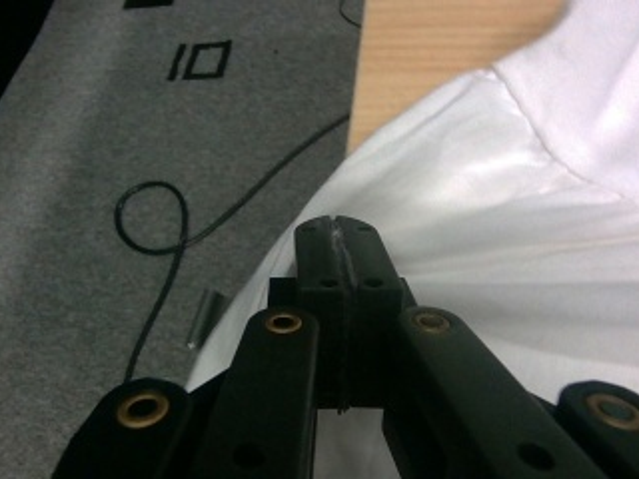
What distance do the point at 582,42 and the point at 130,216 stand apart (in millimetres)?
873

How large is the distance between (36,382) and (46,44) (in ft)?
3.06

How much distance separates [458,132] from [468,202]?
0.02m

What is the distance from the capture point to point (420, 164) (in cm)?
12.8

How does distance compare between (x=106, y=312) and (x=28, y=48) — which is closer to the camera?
(x=106, y=312)

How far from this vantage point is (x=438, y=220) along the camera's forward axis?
12.5cm

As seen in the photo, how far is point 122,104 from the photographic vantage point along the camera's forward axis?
1014 millimetres

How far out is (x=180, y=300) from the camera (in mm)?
788

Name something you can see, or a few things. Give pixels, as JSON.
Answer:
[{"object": "looped black cable", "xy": [152, 214]}]

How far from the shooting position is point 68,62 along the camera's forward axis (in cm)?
110.9

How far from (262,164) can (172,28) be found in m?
0.52

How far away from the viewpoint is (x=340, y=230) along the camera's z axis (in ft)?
0.35

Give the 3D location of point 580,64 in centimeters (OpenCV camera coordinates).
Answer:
(8.4, -5.6, 14.5)

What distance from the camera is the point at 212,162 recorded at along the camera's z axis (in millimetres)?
903

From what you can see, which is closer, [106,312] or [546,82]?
[546,82]

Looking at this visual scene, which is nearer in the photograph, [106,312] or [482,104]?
[482,104]

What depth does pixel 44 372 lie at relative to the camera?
2.520ft

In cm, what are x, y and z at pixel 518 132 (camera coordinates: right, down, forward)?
(5.8, -3.1, 13.0)
